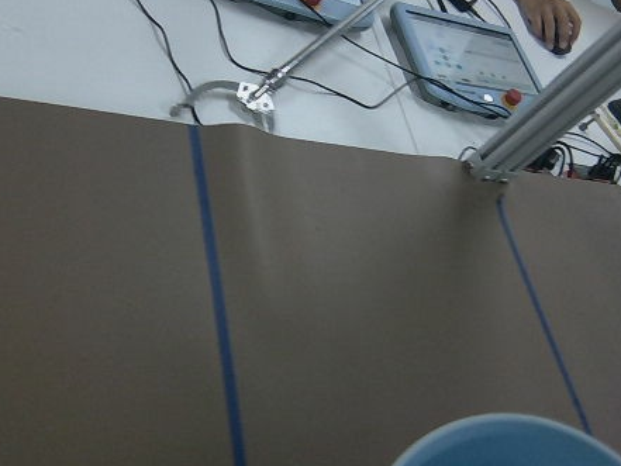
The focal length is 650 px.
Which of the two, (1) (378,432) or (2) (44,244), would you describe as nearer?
(2) (44,244)

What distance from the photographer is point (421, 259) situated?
70.6 cm

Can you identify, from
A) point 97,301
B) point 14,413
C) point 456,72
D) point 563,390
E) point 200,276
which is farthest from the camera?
point 456,72

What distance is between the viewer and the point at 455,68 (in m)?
1.102

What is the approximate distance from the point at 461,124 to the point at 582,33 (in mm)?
657

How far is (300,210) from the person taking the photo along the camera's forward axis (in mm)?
660

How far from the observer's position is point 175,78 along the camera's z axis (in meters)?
0.820

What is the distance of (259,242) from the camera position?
2.016 ft

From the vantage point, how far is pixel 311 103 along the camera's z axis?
0.920 meters

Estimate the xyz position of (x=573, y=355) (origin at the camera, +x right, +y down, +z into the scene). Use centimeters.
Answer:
(29.9, 13.9, 74.4)

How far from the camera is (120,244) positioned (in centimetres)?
54.4

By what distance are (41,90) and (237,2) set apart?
0.362 metres

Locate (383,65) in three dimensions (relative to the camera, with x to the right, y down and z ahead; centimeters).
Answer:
(11.8, -27.0, 105.1)

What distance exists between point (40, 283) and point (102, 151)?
142 mm

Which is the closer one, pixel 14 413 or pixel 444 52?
pixel 14 413

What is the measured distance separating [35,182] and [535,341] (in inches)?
21.07

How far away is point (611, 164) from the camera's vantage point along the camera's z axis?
111.2 centimetres

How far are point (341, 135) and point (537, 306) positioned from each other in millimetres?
348

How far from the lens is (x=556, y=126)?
0.754 metres

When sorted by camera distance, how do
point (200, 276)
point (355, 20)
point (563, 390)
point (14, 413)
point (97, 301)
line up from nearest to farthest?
point (14, 413) → point (97, 301) → point (200, 276) → point (563, 390) → point (355, 20)

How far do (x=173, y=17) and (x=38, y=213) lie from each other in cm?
44.9

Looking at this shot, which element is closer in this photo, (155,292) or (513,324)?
(155,292)

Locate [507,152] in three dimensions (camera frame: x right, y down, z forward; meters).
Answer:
(0.238, -0.097, 0.786)
